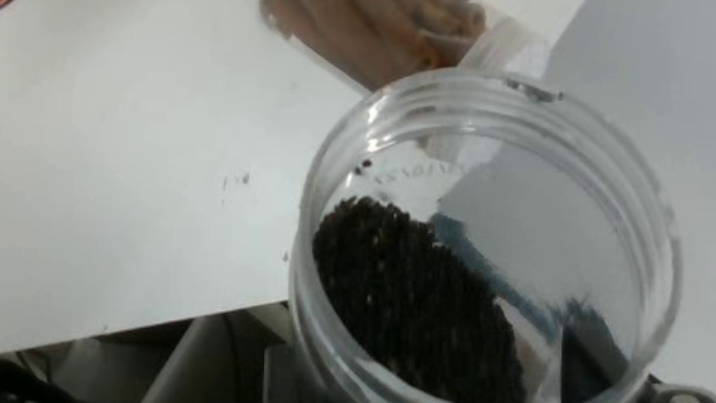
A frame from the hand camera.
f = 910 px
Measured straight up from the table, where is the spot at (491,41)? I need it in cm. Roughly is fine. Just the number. 11
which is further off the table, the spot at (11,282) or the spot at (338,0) spot at (338,0)
